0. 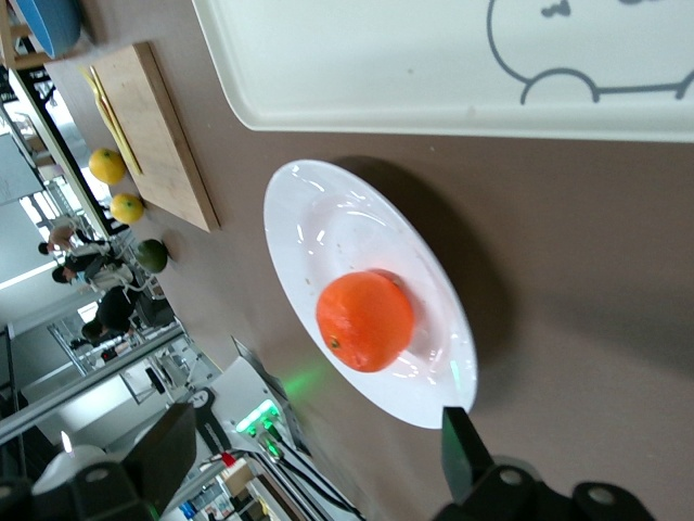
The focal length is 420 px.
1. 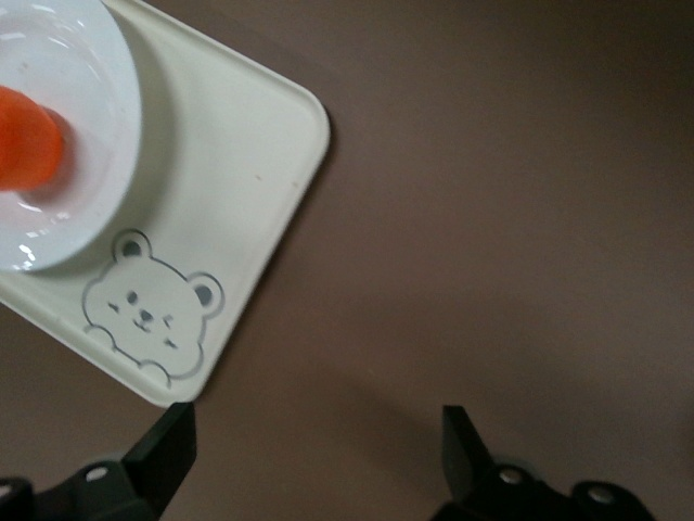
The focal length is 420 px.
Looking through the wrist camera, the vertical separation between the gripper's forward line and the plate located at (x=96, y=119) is 0.150 metres up.
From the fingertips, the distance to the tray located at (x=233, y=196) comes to 0.196 metres.
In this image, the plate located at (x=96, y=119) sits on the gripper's left.
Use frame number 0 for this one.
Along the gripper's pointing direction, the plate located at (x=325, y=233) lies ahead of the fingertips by 0.188 metres.
